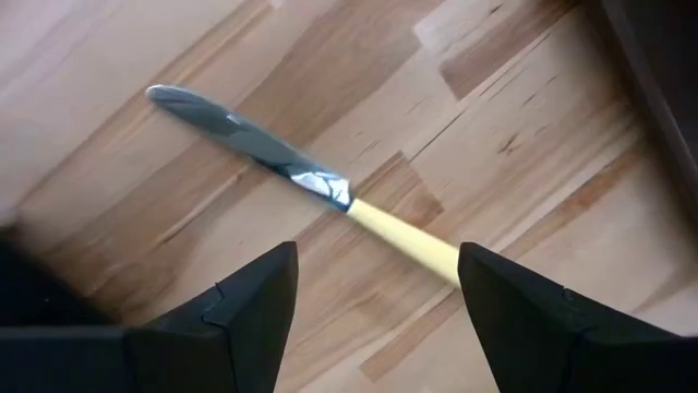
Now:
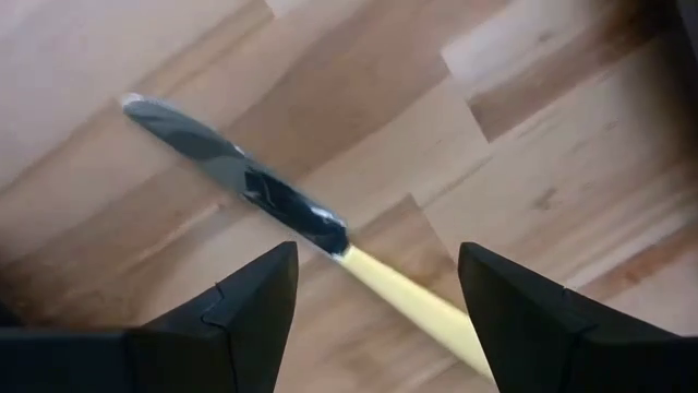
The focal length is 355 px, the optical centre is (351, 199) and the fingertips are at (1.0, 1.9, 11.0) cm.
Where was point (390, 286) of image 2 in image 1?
[392, 231]
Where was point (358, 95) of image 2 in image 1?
[348, 69]
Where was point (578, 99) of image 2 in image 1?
[526, 58]
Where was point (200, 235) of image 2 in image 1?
[224, 203]
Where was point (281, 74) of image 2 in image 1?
[283, 56]
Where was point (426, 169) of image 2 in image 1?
[410, 128]
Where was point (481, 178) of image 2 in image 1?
[455, 131]
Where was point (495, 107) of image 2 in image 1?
[461, 70]
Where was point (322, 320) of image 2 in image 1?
[334, 268]
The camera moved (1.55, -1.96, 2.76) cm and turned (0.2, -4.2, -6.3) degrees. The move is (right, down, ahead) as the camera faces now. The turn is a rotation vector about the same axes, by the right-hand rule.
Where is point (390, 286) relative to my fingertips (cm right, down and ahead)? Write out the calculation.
Same point in image 1: (392, 231)
Lens distortion: small
Corrected for the turn = (392, 231) rotated by (-0.2, 4.2, 6.3) degrees = (415, 238)
Shift in y = 238 - 286 = -48 px
Pixels from centre = 238 - 199 = 39 px
Depth = (focal length * move down - pixels from centre * move ahead) / shift = (355 * (-1.96) - 39 * 2.76) / (-48) = (-695.8 - 107.64) / (-48) = -803.44 / (-48) = 16.7 cm
Right of the camera = (x - centre x) * depth / focal length = (390 - 351) * 16.7 / 355 = 1.8 cm
Down from the camera = (y - centre y) * depth / focal length = (286 - 199) * 16.7 / 355 = 4.1 cm
From the fingertips = (right, down, depth) - fingertips = (1.8, 4.1, 16.7) - (1.0, 1.9, 11.0) = (0.8, 2.2, 5.7) cm
If I closed now, would that point be between the fingertips? no
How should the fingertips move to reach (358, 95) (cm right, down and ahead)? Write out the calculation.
Same point in image 1: (348, 69)
Lens distortion: small
Corrected for the turn = (348, 69) rotated by (-0.2, 4.2, 6.3) degrees = (388, 72)
Shift in x = 388 - 358 = 30 px
Pixels from centre = 388 - 351 = 37 px
Depth = (focal length * move right - pixels from centre * move ahead) / shift = (355 * 1.55 - 37 * 2.76) / 30 = (550.25 - 102.12) / 30 = 448.13 / 30 = 14.9 cm
Right of the camera = (x - centre x) * depth / focal length = (358 - 351) * 14.9 / 355 = 0.3 cm
Down from the camera = (y - centre y) * depth / focal length = (95 - 199) * 14.9 / 355 = -4.4 cm
From the fingertips = (right, down, depth) - fingertips = (0.3, -4.4, 14.9) - (1.0, 1.9, 11.0) = (-0.7, -6.3, 3.9) cm
If I closed now, would that point be between the fingertips? no
